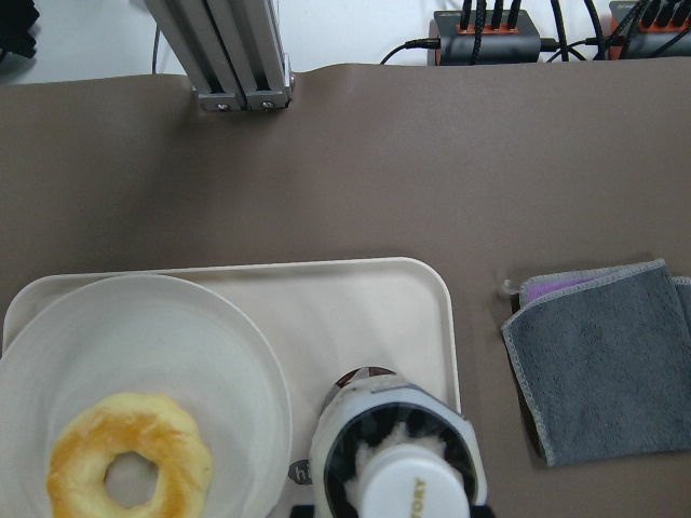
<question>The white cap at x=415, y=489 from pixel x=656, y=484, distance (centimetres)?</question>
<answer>27.3 centimetres</answer>
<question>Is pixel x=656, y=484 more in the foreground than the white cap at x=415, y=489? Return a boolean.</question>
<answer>False</answer>
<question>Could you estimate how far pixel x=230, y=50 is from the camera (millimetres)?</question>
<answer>302 millimetres</answer>
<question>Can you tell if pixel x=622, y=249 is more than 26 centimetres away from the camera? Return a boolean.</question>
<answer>True</answer>
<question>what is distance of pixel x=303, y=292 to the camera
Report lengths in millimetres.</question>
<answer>353 millimetres</answer>
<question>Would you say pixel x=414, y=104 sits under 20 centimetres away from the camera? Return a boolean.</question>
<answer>False</answer>
